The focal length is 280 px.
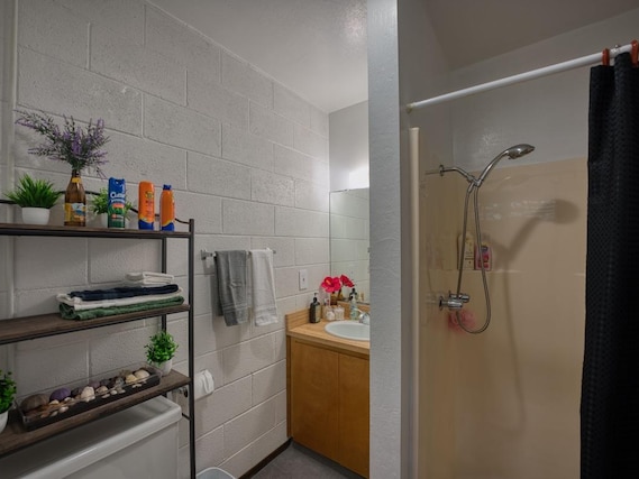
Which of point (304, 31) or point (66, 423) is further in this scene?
point (304, 31)

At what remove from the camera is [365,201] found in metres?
2.28

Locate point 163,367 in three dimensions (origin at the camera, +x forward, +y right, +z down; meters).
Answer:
(1.17, -0.67, 0.55)

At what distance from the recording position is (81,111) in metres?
1.07

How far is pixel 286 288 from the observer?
2.03m

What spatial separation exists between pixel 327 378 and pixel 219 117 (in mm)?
1737

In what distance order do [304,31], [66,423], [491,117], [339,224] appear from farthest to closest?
[339,224] → [491,117] → [304,31] → [66,423]

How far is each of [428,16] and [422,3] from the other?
0.36 ft

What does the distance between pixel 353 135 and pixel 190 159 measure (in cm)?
138

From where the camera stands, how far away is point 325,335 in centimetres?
187

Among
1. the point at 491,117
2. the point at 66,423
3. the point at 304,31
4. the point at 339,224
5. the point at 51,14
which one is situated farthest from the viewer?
the point at 339,224

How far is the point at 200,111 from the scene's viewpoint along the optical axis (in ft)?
4.93

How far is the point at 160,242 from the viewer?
131 centimetres

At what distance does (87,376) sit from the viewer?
107 cm

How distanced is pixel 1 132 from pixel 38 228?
0.44 metres

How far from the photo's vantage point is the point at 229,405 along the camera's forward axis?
1.63m

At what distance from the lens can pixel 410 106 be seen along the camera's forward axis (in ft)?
3.47

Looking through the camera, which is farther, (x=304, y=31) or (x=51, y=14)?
(x=304, y=31)

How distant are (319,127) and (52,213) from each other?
190 cm

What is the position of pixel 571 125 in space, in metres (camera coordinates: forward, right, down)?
(1.62, 1.37, -0.63)

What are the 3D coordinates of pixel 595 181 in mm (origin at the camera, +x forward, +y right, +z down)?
(751, 691, -147)

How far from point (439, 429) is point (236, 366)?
3.69 feet

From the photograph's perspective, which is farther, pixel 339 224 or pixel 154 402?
pixel 339 224
